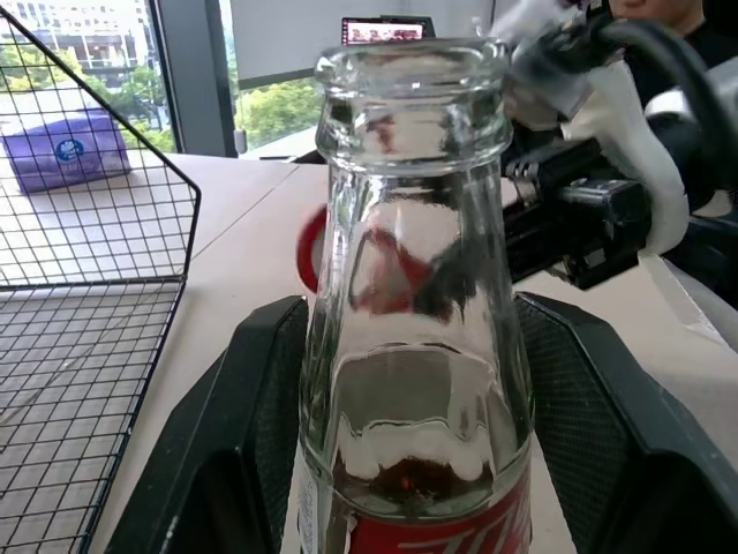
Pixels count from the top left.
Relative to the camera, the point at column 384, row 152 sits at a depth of 73mm.
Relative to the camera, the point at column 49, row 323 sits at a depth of 285mm.
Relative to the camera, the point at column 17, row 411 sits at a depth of 221mm.
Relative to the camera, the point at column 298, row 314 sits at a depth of 88mm.
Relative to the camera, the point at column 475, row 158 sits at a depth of 73mm.
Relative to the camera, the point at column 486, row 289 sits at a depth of 75mm.
